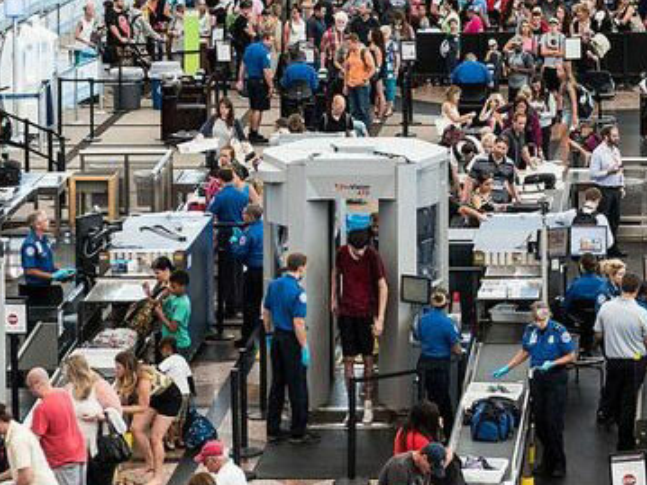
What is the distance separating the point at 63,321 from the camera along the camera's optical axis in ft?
77.0

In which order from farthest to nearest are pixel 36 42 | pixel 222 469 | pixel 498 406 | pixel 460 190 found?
1. pixel 36 42
2. pixel 460 190
3. pixel 498 406
4. pixel 222 469

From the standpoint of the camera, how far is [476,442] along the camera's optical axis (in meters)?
20.2

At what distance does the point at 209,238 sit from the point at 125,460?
567cm

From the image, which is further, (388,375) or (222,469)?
(388,375)

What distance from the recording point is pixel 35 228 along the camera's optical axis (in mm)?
24318

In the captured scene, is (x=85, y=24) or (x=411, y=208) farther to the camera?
(x=85, y=24)

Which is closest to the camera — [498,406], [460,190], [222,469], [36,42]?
[222,469]

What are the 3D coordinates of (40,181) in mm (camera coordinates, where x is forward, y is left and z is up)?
(28550, 2501, 542)

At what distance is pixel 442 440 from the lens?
812 inches

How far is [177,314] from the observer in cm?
2281

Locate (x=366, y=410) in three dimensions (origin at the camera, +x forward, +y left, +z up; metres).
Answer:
(22.76, -0.31, -1.20)

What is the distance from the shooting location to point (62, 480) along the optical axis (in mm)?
18875

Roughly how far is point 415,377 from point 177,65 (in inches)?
645

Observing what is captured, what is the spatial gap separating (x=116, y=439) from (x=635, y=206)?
37.3 ft

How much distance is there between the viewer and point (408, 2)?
4189 centimetres

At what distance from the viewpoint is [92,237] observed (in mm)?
25859

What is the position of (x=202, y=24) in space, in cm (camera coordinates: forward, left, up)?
(4110, 154, 279)

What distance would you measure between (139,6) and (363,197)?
2014cm

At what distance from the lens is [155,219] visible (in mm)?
25725

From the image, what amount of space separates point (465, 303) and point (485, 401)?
438 cm

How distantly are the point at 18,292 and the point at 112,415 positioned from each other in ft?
17.6
